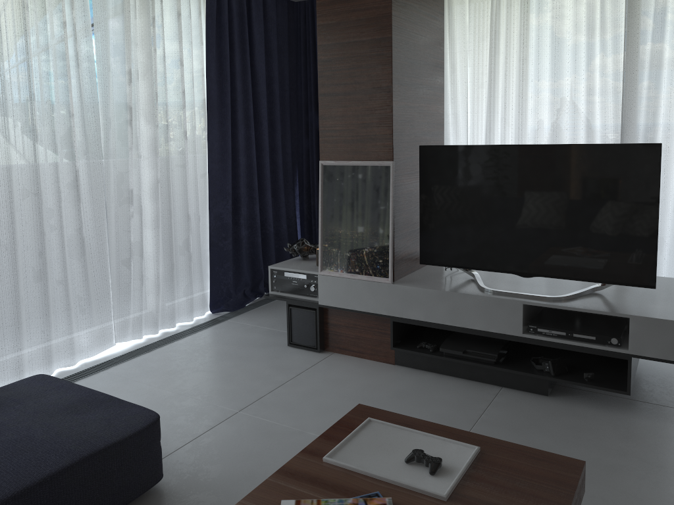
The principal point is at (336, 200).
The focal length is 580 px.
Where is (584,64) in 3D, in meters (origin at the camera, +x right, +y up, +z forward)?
(1.76, 0.97, 4.14)

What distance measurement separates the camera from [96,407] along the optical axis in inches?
91.4

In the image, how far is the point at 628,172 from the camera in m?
2.82

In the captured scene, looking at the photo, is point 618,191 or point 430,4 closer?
point 618,191

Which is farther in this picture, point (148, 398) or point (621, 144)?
point (148, 398)

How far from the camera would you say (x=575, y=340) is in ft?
9.34

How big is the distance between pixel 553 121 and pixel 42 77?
3.37 metres

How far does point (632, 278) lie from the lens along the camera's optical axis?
9.37 feet

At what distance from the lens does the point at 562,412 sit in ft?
9.23

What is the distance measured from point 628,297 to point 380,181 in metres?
1.43

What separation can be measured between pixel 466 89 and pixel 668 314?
7.86 ft

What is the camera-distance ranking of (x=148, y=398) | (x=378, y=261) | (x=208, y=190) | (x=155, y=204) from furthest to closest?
(x=208, y=190), (x=155, y=204), (x=378, y=261), (x=148, y=398)

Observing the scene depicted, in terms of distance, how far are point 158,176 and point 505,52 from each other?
2.69m

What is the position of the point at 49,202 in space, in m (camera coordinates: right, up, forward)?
(-1.66, -0.01, 3.36)

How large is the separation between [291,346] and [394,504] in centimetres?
221

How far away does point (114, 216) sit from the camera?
12.3 feet

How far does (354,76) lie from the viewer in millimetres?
3375

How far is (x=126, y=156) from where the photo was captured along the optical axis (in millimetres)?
3732

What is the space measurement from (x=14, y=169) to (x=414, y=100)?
231 cm

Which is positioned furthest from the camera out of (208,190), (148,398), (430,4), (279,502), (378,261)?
(208,190)

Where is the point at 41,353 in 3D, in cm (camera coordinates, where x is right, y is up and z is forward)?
(-169, -87, 332)

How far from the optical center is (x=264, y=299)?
4.88 metres

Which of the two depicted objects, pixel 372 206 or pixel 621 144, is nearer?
pixel 621 144
